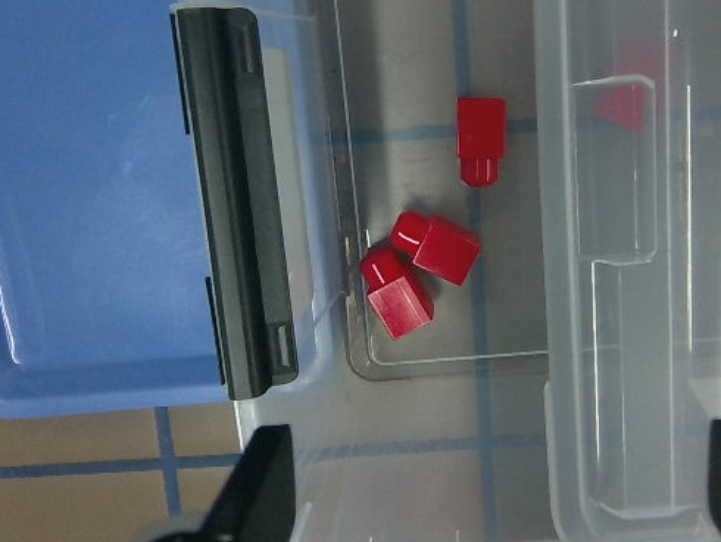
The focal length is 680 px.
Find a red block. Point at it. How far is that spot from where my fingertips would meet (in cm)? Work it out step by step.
Where the fingertips would meet: at (496, 436), depth ≈ 16.0 cm
Red block: at (399, 298), depth ≈ 44.7 cm
Forward = object depth − fingertip depth = 44.7 − 16.0 = 28.7 cm
Right of the fingertips ≈ -4.2 cm
Down from the fingertips ≈ 1.3 cm
Total distance = √(forward² + right² + down²) = √(28.7² + (-4.2)² + 1.3²) = 29.0 cm
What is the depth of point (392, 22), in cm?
45.1
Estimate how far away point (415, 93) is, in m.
0.459
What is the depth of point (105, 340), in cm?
48.6
